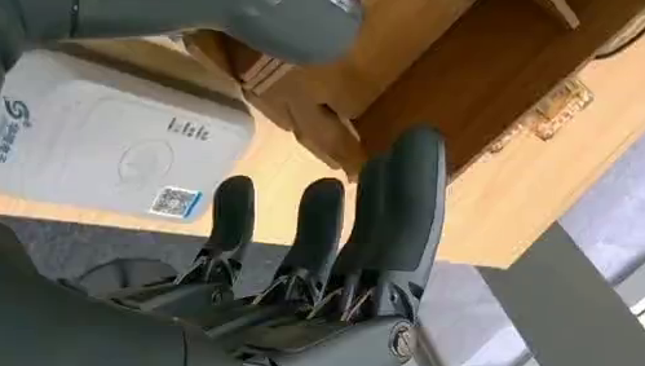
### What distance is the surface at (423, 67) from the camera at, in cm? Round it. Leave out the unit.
25

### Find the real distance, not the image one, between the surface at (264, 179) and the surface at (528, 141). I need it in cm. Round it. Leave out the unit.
24

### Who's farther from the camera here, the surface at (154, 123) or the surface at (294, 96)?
surface at (154, 123)

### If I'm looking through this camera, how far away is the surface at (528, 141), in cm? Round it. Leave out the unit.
47

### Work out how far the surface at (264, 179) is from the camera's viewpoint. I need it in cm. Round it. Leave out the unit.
38

